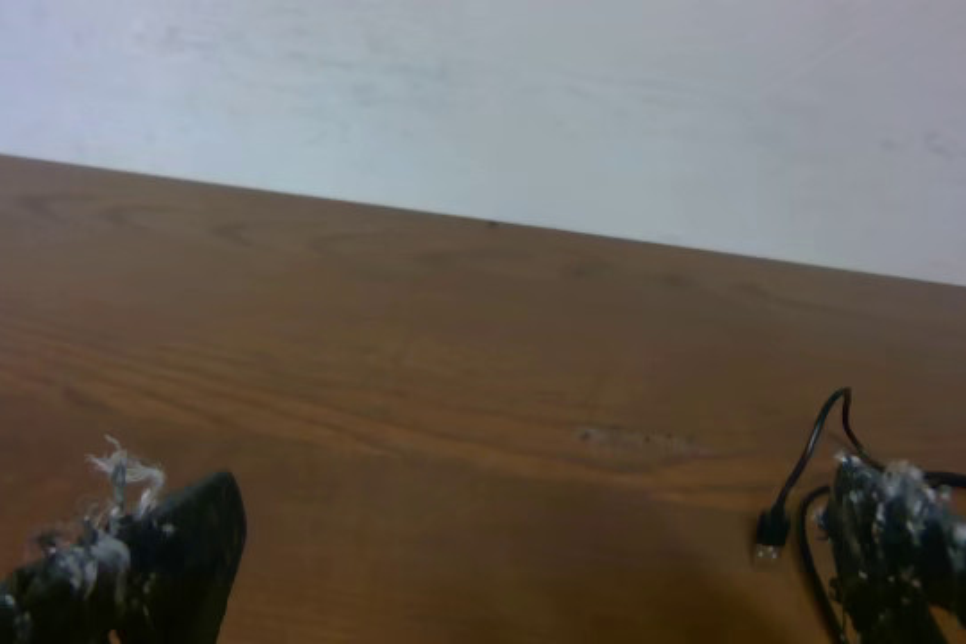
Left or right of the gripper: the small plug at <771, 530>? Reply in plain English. In this image, the small plug at <771, 530> sits on the gripper's right.
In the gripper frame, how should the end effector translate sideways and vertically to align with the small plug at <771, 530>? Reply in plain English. The sideways and vertical offset from the gripper's axis to the small plug at <771, 530> is 13.1 cm to the right and 15.8 cm down.
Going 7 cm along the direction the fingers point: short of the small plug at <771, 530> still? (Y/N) Y
